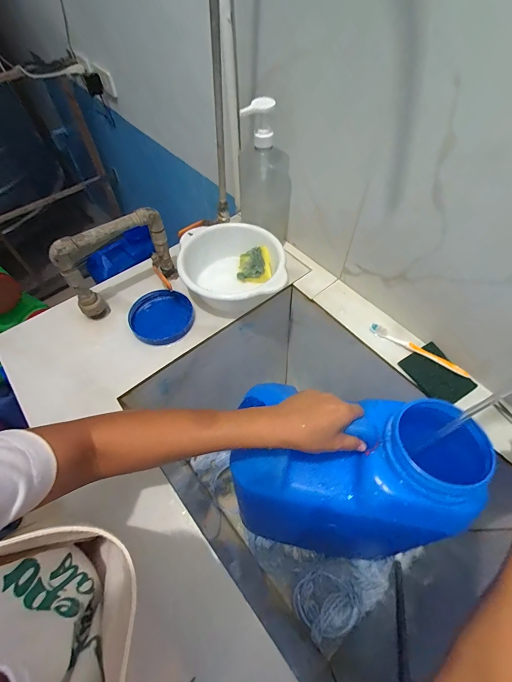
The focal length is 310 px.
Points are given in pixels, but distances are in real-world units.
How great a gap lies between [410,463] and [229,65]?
0.759 m

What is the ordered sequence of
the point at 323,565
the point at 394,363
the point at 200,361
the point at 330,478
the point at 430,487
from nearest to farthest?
the point at 430,487
the point at 330,478
the point at 394,363
the point at 200,361
the point at 323,565

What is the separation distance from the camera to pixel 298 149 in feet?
1.877

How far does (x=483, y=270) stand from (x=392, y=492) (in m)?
0.334

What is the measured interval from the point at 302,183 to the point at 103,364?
1.695ft

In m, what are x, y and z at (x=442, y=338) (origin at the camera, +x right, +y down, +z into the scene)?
(0.328, -0.005, 0.554)

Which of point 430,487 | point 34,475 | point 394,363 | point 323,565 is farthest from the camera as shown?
point 323,565

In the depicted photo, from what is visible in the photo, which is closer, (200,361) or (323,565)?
(200,361)

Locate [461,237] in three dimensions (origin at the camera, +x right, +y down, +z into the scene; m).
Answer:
(0.293, -0.148, 0.448)

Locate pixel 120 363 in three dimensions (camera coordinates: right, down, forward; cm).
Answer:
(-25.0, 4.1, 57.8)

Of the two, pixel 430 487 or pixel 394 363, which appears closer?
pixel 430 487

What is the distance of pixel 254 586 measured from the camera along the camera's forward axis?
702 mm

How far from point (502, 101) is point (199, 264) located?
1.775 feet

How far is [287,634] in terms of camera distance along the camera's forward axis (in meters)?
0.643

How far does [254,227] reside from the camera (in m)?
0.650

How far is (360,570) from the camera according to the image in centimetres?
70.0

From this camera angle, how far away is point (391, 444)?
0.405m

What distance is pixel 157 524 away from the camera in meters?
0.437

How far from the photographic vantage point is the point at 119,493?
0.454m

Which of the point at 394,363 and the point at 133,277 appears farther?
the point at 133,277

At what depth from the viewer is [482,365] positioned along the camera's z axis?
0.516 meters

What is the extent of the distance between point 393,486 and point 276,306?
40.5 cm

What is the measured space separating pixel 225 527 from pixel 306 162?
833 millimetres
